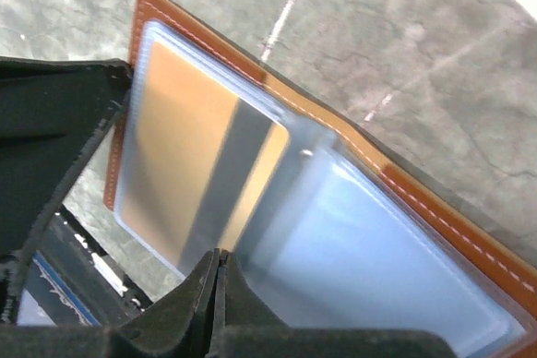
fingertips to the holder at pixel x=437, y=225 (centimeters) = 8
